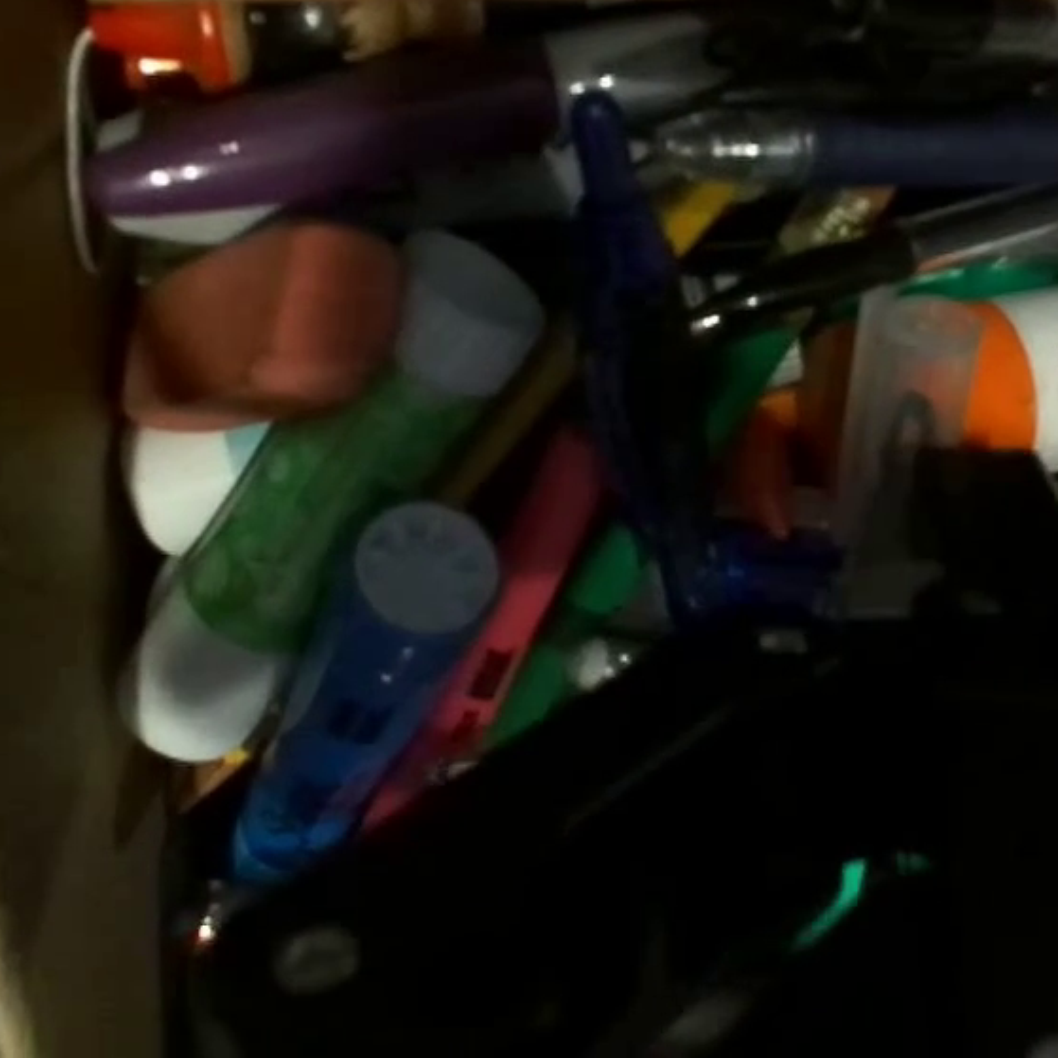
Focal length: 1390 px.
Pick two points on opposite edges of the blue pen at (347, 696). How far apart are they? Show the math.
True size ≈ 1.6 cm
Edges: (298, 674), (416, 728)
Apparent size = √((416 − 298)² + (728 − 674)²) = 130 px
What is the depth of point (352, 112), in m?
0.15
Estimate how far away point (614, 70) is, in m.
0.16
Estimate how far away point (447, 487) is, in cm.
17.0
